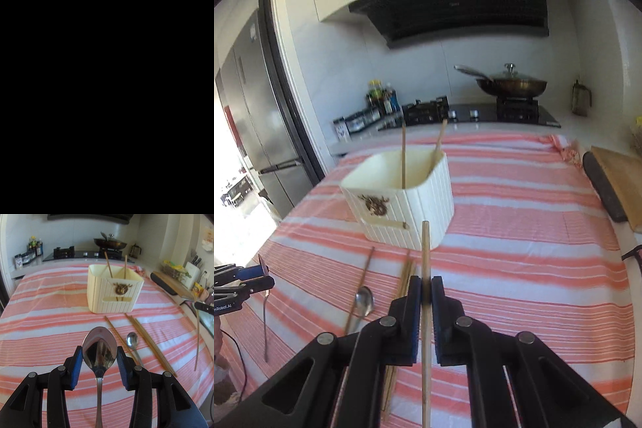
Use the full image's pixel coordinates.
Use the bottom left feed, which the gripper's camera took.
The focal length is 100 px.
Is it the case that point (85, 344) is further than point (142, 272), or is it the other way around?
point (142, 272)

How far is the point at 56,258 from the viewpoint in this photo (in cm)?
59.0

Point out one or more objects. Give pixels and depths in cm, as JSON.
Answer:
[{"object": "small spoon", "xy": [132, 340], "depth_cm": 25.7}, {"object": "pink-and-white striped cloth", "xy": [50, 316], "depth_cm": 27.9}, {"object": "cream utensil holder", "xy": [113, 293], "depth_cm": 27.8}, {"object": "large steel spoon", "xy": [99, 345], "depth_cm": 11.3}]

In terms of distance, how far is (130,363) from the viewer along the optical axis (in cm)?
8.6

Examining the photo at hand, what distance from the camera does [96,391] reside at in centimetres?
16.9

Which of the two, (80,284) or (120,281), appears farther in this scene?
(80,284)

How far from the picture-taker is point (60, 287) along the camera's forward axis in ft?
1.293

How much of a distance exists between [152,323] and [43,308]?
1.250 ft

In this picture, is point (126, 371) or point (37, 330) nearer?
point (126, 371)

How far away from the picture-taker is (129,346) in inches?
10.10

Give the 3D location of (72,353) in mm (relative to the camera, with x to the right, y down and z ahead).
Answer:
(-80, 76, 218)

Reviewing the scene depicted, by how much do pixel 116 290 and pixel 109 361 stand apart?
209 millimetres

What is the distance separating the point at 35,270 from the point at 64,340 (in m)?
0.578

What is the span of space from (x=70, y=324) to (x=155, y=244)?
1.095 metres

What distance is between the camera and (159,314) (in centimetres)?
38.6

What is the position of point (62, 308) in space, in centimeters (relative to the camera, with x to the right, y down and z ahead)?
(-14.7, -4.0, 31.0)

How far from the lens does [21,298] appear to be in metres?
0.318

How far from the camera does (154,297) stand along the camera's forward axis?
0.476 m
